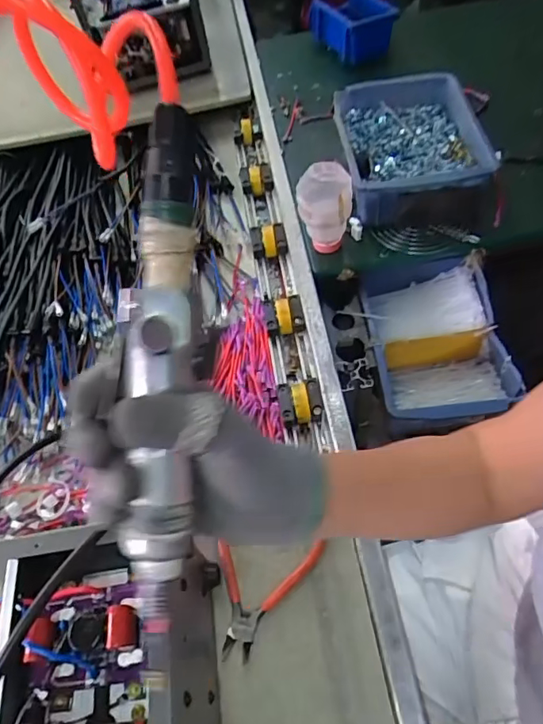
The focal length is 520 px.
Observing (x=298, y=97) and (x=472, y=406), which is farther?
(x=298, y=97)

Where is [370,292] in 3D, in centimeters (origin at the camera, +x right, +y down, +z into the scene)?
(14.7, -10.3, 77.4)

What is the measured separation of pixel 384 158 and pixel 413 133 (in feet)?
0.271

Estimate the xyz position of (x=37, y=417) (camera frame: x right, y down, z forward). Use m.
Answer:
(-0.305, 0.072, 0.679)

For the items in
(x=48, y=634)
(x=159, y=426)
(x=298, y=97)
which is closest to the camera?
(x=159, y=426)

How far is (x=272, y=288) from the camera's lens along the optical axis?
78.4 cm

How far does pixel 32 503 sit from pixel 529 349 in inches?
33.98

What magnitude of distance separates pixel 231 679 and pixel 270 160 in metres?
0.735

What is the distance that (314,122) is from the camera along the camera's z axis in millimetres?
890

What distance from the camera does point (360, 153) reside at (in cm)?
73.1

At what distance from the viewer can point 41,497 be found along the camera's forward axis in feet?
2.105

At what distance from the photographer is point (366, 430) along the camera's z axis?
0.699m

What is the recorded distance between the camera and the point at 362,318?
2.296 ft

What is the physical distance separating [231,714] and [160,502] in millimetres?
284

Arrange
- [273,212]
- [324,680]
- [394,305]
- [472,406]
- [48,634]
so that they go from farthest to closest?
1. [273,212]
2. [394,305]
3. [472,406]
4. [324,680]
5. [48,634]

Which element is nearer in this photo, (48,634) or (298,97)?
(48,634)

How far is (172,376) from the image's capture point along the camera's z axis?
26.5cm

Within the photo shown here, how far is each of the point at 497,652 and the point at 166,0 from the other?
105.5 cm

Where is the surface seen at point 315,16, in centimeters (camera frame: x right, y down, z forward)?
(8.1, -63.3, 95.1)

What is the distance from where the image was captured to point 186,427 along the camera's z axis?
9.63 inches

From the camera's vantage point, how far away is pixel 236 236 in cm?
83.5

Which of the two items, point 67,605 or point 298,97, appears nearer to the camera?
point 67,605

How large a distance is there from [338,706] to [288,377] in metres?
0.368
